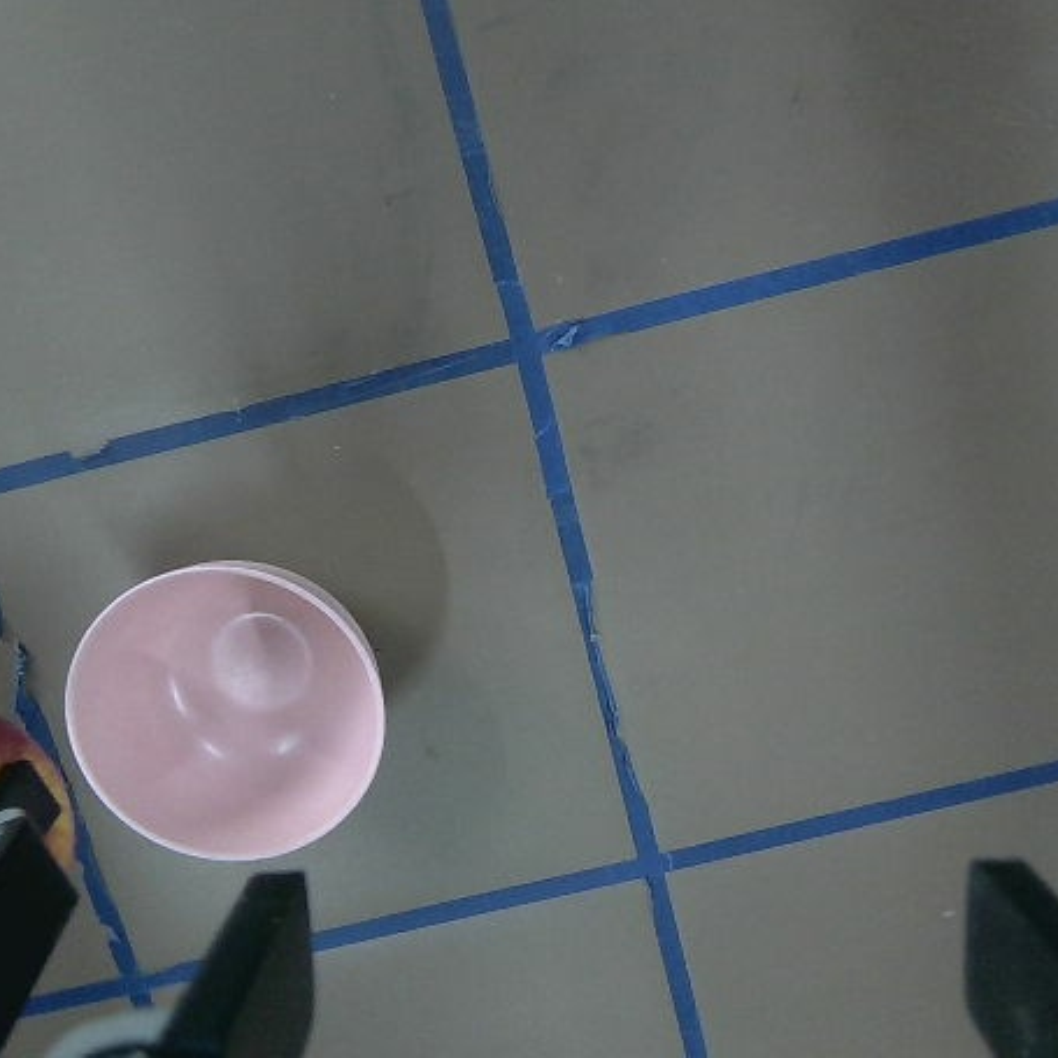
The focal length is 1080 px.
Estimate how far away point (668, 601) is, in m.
0.46
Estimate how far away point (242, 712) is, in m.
0.47
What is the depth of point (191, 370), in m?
0.43
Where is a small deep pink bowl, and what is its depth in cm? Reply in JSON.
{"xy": [224, 684], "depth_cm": 46.3}
